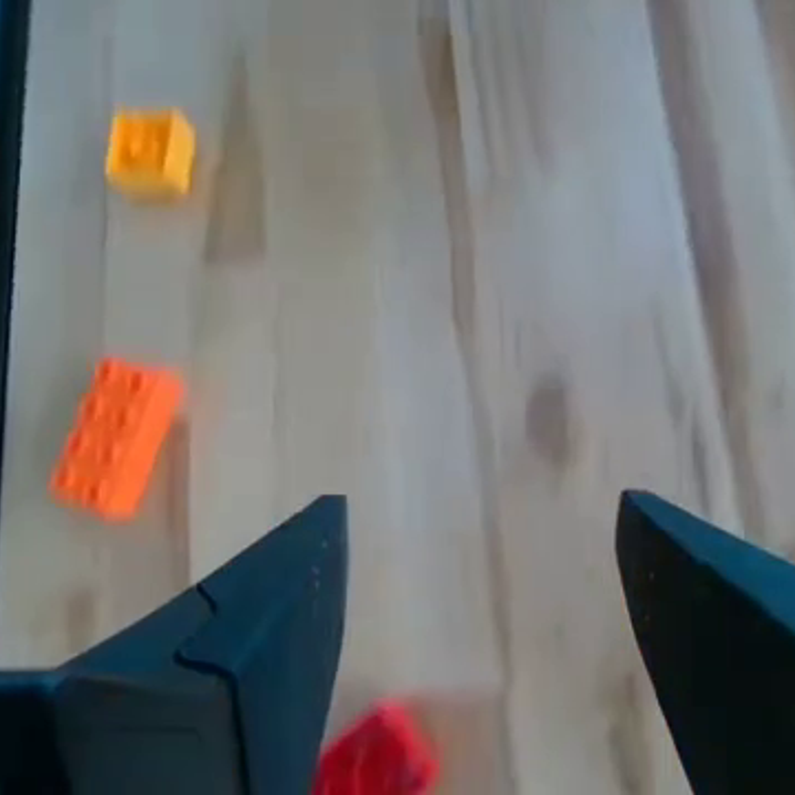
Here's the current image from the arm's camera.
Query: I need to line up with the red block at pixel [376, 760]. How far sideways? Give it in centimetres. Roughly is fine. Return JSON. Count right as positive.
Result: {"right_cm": -3}
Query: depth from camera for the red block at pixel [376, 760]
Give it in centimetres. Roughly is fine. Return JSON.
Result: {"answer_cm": 25}
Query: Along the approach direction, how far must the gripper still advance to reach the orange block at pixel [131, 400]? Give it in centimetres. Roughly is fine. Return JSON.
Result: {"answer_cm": 18}
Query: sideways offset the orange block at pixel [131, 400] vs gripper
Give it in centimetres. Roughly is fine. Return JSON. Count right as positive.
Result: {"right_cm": -13}
